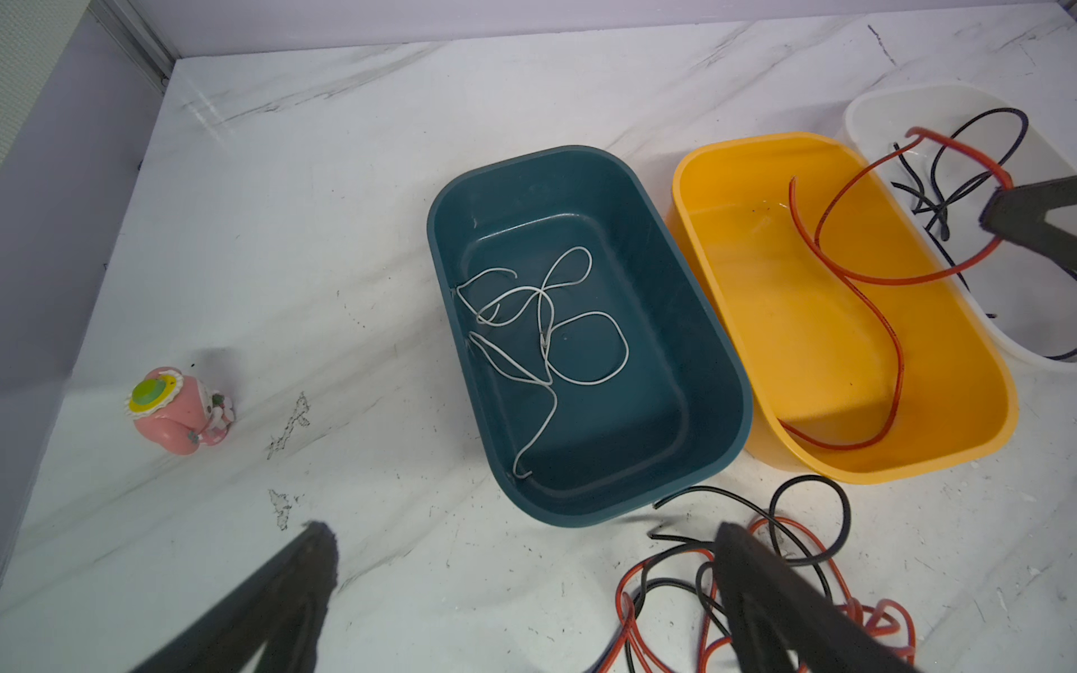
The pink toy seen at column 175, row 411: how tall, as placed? 5.8 cm.
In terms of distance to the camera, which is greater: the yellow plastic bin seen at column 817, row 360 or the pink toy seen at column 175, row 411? The yellow plastic bin.
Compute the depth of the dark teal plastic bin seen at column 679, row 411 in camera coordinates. 28.4 cm.
